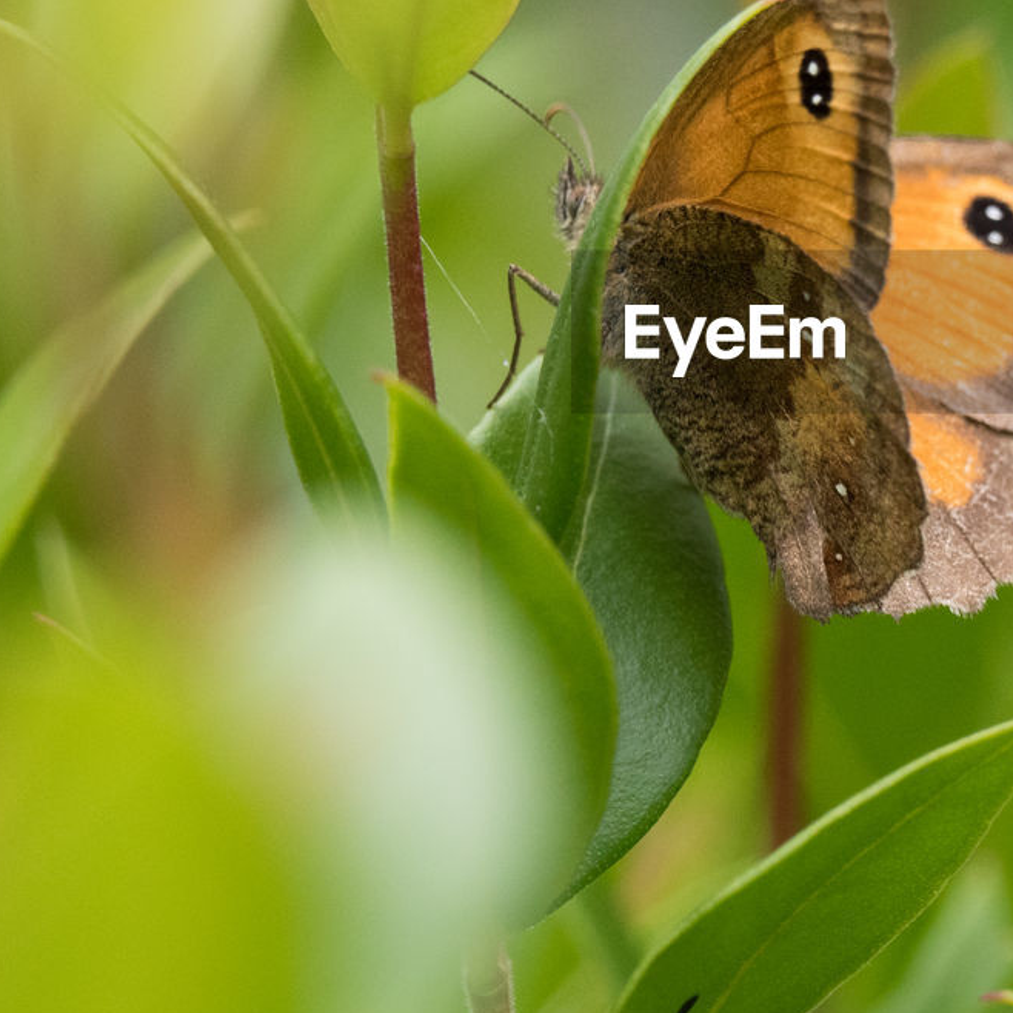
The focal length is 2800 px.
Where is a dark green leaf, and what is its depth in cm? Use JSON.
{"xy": [641, 604], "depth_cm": 10.4}
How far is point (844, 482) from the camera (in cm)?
11.6
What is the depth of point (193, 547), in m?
0.129
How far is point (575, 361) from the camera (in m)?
0.095
